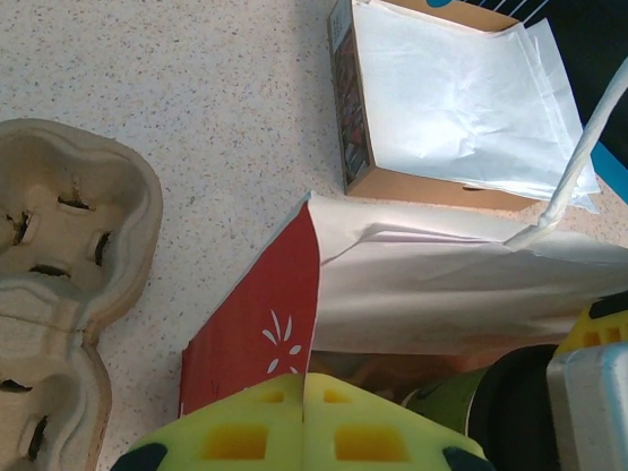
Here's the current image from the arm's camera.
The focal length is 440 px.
**Question:** I want to know how far the spot at pixel (397, 222) is from the camera. Roughly is fine.
**Answer:** From the lens, the spot at pixel (397, 222) is about 107 mm away.

**Question:** Which one's further back, the spot at pixel (317, 113) or the spot at pixel (373, 230)?
**Answer:** Checking the spot at pixel (317, 113) against the spot at pixel (373, 230), the farther from the camera turns out to be the spot at pixel (317, 113).

**Question:** Say how much deeper the spot at pixel (170, 382) sits than the spot at pixel (614, 356). Roughly is fine.
**Answer:** The front-to-back separation from the spot at pixel (614, 356) back to the spot at pixel (170, 382) is 212 mm.

**Question:** Tell me how far into the scene the spot at pixel (404, 289) sits, measured from the camera. Roughly is fine.
**Answer:** From the lens, the spot at pixel (404, 289) is about 166 mm away.

**Question:** Report the depth value at the spot at pixel (602, 2). Roughly is fine.
**Answer:** Seen from the camera, the spot at pixel (602, 2) lies at a depth of 491 mm.

**Question:** Please give distance of the spot at pixel (170, 382) from the spot at pixel (373, 230). Roughly is fine.
**Answer:** The spot at pixel (170, 382) and the spot at pixel (373, 230) are 252 mm apart.

